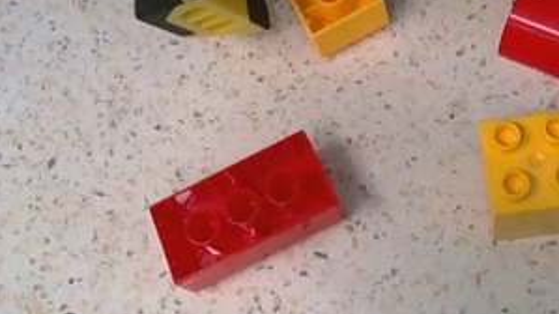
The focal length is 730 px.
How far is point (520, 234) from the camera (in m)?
0.252
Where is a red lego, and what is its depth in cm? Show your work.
Position in the image: (247, 208)
Opposite edges: (165, 252), (326, 172)
Size in pixels = sqrt((326 - 165)^2 + (252 - 172)^2) = 180 px
Real size: about 6.3 cm
Distance from the camera = focal length * real size / size in pixels = 730 * 6.3 / 180 = 25.6 cm
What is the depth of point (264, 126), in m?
0.296
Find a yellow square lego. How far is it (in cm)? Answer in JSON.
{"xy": [537, 176], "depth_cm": 22.7}
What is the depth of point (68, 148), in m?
0.311
